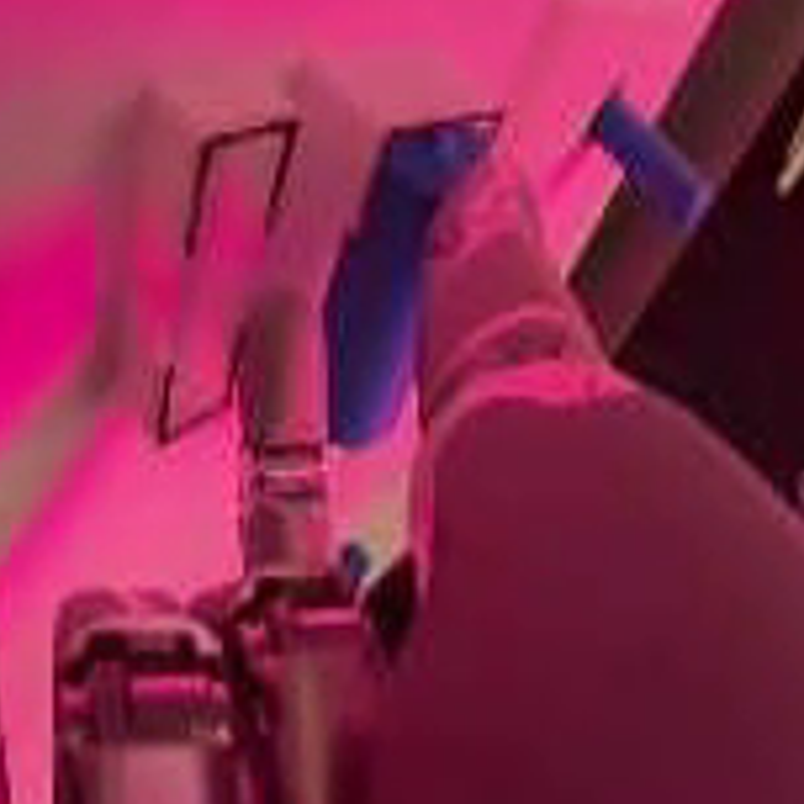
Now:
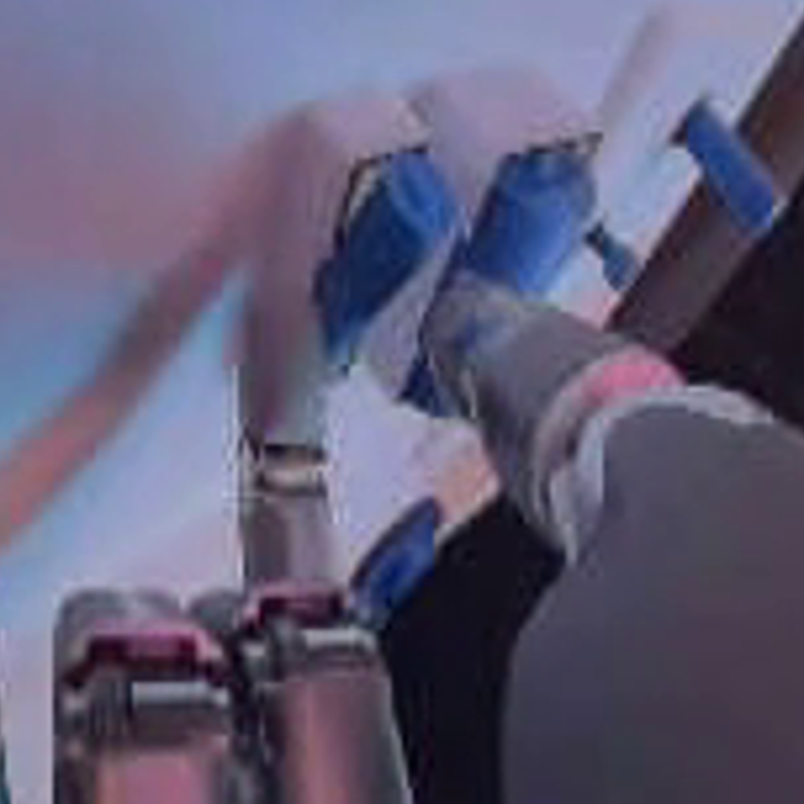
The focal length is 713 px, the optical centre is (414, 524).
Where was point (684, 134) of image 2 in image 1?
[599, 129]
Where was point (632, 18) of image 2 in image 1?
out of view
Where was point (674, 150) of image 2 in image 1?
[591, 146]
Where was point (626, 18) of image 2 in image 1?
out of view
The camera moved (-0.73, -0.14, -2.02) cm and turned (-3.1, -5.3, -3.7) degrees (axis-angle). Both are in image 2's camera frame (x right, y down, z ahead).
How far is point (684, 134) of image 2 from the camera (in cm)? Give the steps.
Match in image 1: (599, 129)
Lens distortion: too large to triangulate
Estimated depth ≈ 22.2 cm
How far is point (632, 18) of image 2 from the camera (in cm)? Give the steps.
Match in image 1: out of view, so can't triangulate
Estimated depth ≈ 15.9 cm
